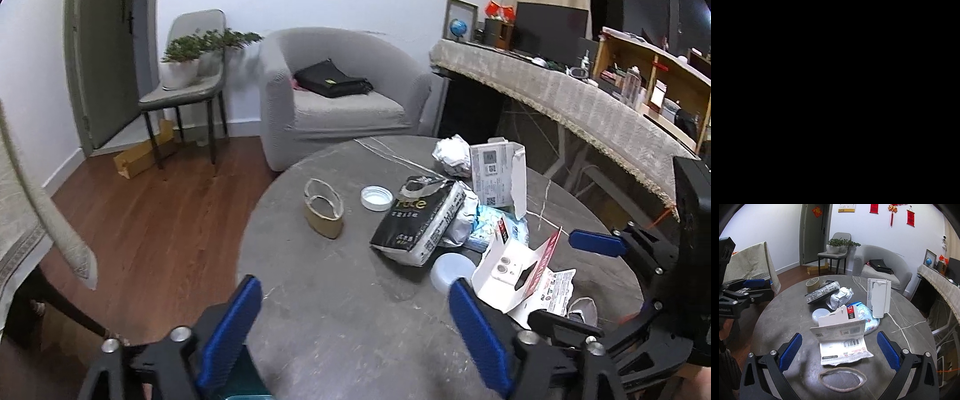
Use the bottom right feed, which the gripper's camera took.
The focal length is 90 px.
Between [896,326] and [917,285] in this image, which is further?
[917,285]

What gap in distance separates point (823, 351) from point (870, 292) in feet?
0.52

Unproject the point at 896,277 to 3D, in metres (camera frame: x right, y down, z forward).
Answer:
(0.728, -0.359, 0.979)

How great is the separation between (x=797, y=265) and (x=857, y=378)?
252.9 centimetres

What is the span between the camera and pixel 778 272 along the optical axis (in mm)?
1640

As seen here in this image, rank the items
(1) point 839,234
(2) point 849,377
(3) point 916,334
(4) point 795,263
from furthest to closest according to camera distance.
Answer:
(4) point 795,263, (1) point 839,234, (3) point 916,334, (2) point 849,377

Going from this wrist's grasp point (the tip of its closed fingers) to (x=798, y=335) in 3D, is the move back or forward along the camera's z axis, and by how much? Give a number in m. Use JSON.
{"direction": "back", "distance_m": 0.029}

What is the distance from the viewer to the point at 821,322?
0.16 m

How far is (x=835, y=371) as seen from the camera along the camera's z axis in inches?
4.22

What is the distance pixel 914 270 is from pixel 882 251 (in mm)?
661

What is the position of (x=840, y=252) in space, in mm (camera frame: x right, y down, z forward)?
(14, -889, 1368)

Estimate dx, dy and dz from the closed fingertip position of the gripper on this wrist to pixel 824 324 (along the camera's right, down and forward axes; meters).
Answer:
(-0.028, -0.001, 0.035)

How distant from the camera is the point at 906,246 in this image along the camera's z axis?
0.94 meters

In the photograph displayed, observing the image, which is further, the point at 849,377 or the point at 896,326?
the point at 896,326

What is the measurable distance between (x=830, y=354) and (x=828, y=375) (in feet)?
0.11

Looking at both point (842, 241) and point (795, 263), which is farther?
point (795, 263)

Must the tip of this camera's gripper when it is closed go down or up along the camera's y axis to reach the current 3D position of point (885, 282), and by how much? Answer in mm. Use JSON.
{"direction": "up", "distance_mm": 79}

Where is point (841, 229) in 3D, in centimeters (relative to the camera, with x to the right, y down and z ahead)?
(3.9, -135.6, 124.5)

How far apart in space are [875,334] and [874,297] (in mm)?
73

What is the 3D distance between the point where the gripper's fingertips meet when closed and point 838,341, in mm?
25

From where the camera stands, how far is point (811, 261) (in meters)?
2.36

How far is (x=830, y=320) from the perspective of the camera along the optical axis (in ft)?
0.54

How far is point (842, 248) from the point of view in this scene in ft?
4.39

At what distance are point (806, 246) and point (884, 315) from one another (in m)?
2.52

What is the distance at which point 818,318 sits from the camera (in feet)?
0.54

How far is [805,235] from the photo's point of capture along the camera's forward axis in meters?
1.72

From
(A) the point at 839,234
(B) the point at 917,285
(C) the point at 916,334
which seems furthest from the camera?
(A) the point at 839,234
